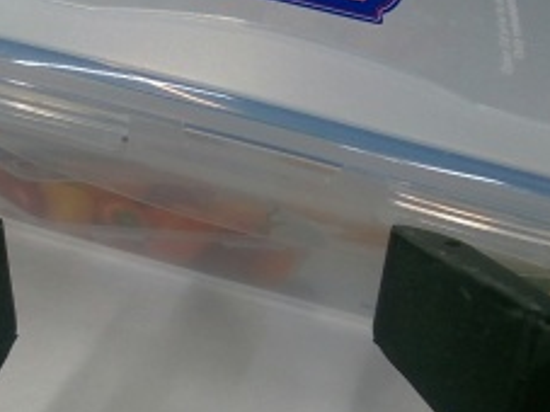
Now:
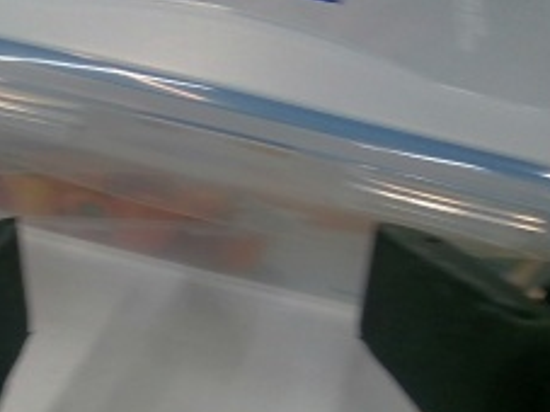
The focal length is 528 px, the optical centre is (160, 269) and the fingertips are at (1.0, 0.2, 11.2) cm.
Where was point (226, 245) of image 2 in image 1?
[261, 259]
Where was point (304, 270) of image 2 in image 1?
[337, 285]
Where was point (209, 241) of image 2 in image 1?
[244, 253]
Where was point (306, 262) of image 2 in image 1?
[338, 277]
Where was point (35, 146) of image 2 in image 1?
[84, 156]
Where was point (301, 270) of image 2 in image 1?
[335, 284]
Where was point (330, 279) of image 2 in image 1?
[363, 295]
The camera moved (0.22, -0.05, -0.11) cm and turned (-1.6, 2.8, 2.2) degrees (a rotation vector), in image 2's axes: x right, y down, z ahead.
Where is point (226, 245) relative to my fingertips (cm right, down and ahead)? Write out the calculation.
In image 1: (261, 259)
Lens distortion: small
With the camera's turn undone = (261, 259) rotated by (1.6, -2.8, -2.2) degrees = (234, 241)
Shift in x = 234 - 226 = 8 px, too small to triangulate
Depth ≈ 14.8 cm
Right of the camera = (x - centre x) * depth / focal length = (226 - 160) * 14.8 / 528 = 1.9 cm
Down from the camera = (y - centre y) * depth / focal length = (245 - 269) * 14.8 / 528 = -0.7 cm
Offset = (right, down, depth) - fingertips = (1.9, -0.7, 14.8) - (1.0, 0.2, 11.2) = (0.9, -0.9, 3.6) cm
If I closed now, would that point be between the fingertips? no
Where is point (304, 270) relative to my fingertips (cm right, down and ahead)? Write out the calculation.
In image 1: (337, 285)
Lens distortion: small
With the camera's turn undone = (337, 285) rotated by (1.6, -2.8, -2.2) degrees = (309, 264)
Shift in y = 264 - 270 = -6 px, too small to triangulate
Depth ≈ 15.0 cm
Right of the camera = (x - centre x) * depth / focal length = (304 - 160) * 15.0 / 528 = 4.1 cm
Down from the camera = (y - centre y) * depth / focal length = (270 - 269) * 15.0 / 528 = 0.0 cm
Offset = (right, down, depth) - fingertips = (4.1, 0.0, 15.0) - (1.0, 0.2, 11.2) = (3.1, -0.2, 3.8) cm
If I closed now, would that point be between the fingertips? no
